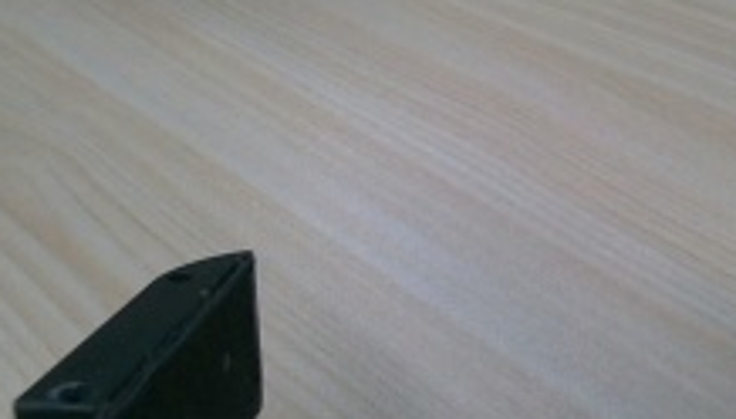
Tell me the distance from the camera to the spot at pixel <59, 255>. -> 17.3 centimetres
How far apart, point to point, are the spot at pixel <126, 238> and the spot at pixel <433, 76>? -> 8.4 centimetres
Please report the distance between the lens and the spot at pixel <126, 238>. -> 17.3 centimetres
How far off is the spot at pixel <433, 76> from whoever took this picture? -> 19.1 centimetres
